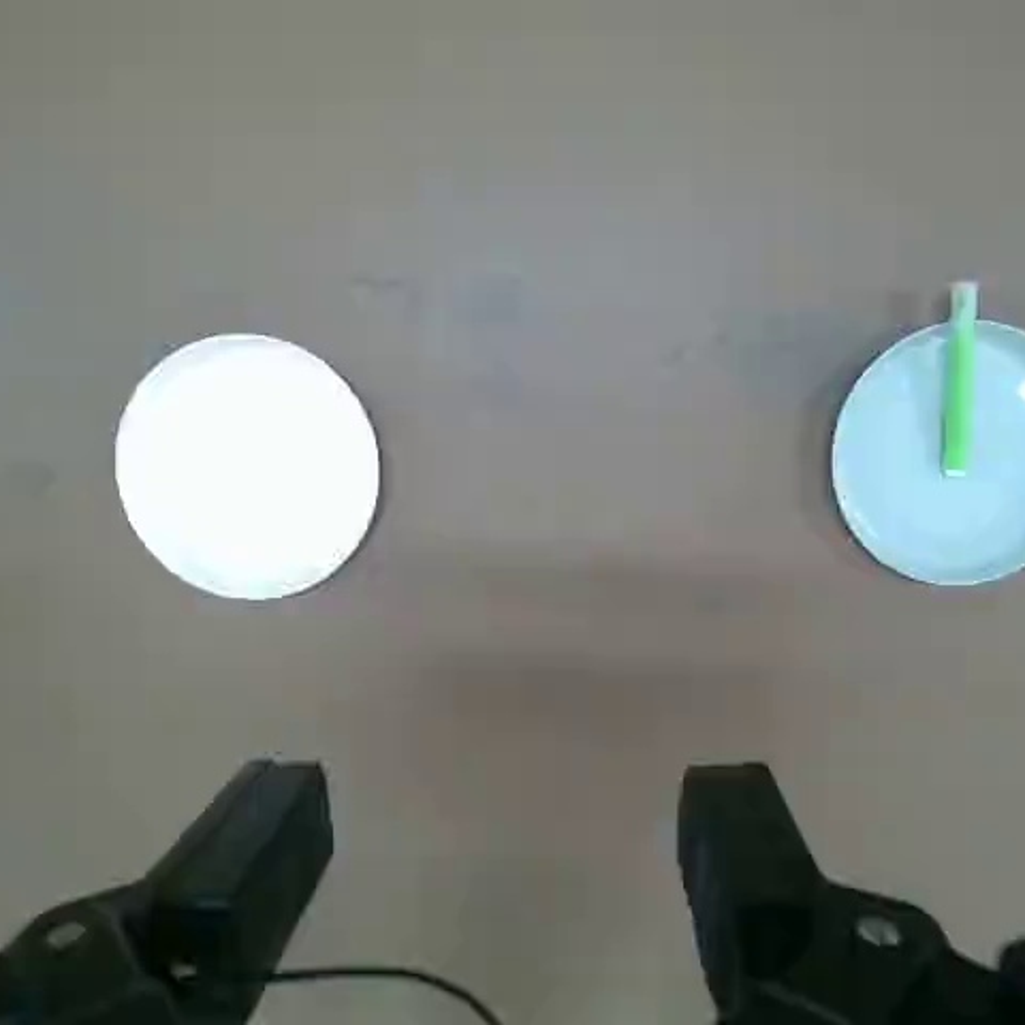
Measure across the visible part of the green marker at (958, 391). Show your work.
Real size ≈ 13.2 cm
Endpoints: (955, 475), (964, 283)
Size in the image = sqrt((964 - 955)^2 + (475 - 283)^2) = 192 px
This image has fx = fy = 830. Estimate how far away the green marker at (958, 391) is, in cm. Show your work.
Distance from the camera = focal length * real size / size in the image = 830 * 13.2 / 192 = 57.1 cm
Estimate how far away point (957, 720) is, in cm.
61.4
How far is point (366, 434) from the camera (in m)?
0.57
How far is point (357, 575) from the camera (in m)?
0.60
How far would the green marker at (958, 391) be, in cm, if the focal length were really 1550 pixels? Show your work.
Distance from the camera = focal length * real size / size in the image = 1550 * 13.2 / 192 = 106.6 cm
